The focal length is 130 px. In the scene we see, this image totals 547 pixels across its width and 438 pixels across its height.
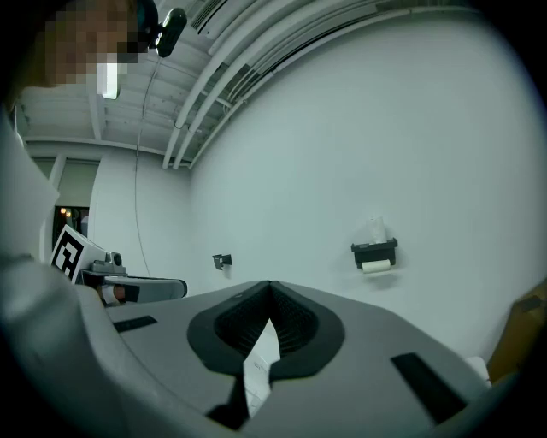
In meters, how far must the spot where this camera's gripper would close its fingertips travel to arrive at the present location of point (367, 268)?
0.47

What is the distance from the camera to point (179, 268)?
5.286 ft

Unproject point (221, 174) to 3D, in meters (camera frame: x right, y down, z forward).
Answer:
(-0.546, -0.447, 1.299)

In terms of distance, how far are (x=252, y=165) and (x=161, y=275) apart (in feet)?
6.31

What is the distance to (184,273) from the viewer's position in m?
1.63

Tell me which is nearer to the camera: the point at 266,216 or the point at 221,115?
the point at 266,216

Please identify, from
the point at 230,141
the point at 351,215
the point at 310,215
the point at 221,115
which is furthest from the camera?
the point at 221,115

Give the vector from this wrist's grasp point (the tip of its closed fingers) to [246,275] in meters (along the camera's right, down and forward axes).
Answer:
(-0.201, 0.413, 0.858)

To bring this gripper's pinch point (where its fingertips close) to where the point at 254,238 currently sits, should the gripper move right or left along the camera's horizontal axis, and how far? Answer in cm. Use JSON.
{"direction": "left", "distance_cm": 12.7}

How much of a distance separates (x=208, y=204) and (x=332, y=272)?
1.47 meters

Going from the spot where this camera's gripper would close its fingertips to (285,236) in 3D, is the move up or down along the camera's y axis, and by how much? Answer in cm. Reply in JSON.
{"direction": "down", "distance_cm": 6.5}

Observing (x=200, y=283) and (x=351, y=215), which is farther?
(x=200, y=283)

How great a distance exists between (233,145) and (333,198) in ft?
3.70

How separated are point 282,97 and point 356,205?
990 millimetres

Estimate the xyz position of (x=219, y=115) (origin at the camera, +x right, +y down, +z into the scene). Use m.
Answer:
(-0.803, -1.513, 1.568)

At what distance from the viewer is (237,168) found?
1.12 meters

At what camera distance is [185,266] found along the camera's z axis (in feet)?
5.52

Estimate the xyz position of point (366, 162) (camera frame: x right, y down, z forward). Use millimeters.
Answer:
(420, -240, 480)

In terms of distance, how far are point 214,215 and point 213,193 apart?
0.25 m

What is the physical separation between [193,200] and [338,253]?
2.14 meters

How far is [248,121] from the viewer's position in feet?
3.49

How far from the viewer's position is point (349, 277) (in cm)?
50.9

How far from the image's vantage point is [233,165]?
3.795 feet

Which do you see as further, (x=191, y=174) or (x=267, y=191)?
(x=191, y=174)

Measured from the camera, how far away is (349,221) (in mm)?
531

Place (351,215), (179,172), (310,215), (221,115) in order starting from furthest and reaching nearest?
1. (179,172)
2. (221,115)
3. (310,215)
4. (351,215)

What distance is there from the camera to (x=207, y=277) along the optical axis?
148.1 cm
